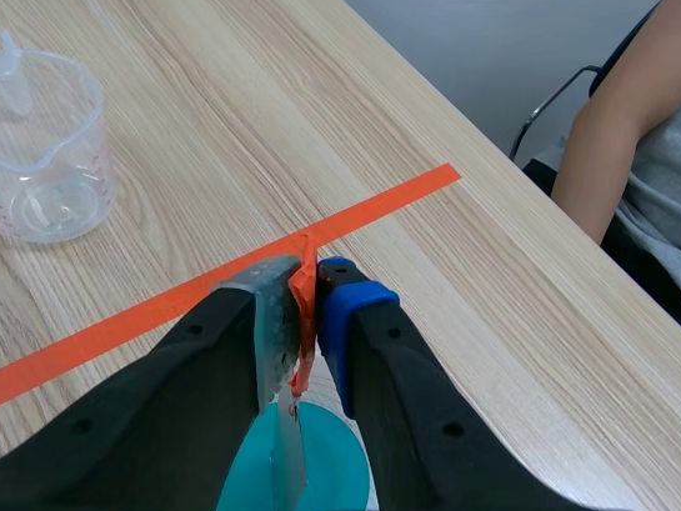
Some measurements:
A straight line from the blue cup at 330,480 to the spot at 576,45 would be 0.85 m long.
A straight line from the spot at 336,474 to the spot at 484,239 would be 0.23 m long.
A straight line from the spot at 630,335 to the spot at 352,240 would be 0.23 m long.
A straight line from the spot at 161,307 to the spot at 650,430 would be 0.35 m long.
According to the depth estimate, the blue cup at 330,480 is 0.26 m from the camera.
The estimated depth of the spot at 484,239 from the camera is 0.40 m.
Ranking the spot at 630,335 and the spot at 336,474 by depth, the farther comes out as the spot at 630,335.
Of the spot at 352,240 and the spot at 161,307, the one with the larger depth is the spot at 352,240.
